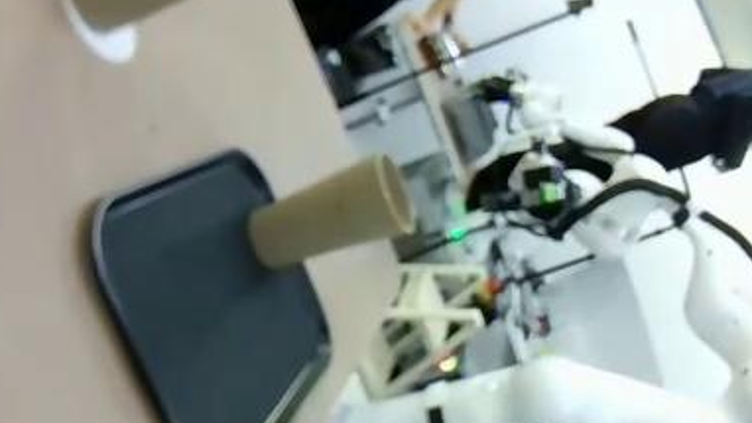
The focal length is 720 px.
- To bring the cup over to the black tray seen at column 225, row 333, does the robot need to move it down or up in the image?
A. down
B. up
- A
- Given a 0.1 meters finger opening, is the cup too wide?
A. Yes
B. No
- B
- In the wrist camera image, does the cup need to be moved right or left to be at the black tray seen at column 225, row 333?
A. right
B. left
- B
